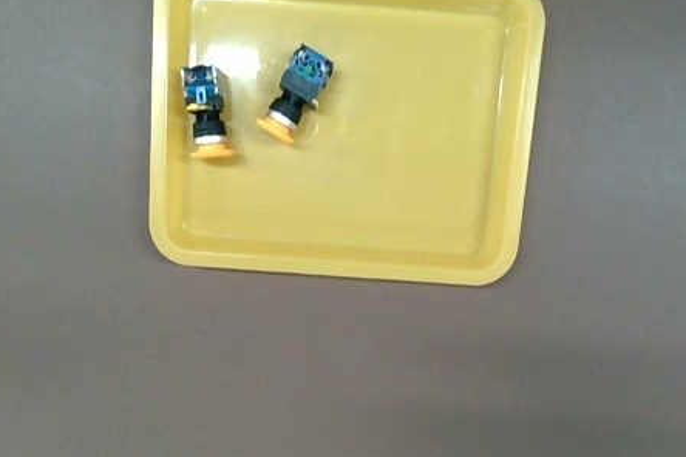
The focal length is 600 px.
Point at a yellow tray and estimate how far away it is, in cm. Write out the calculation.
Position in the image: (400, 179)
Endpoints: (152, 106), (530, 134)
Apparent span = √((530 - 152)² + (134 - 106)²) = 379 px
Real span ≈ 33.3 cm
Distance = focal length × real span / apparent span = 600 × 33.3 / 379 = 52.7 cm
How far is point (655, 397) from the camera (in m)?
0.594
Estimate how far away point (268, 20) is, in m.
0.533
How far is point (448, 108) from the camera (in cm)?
54.7
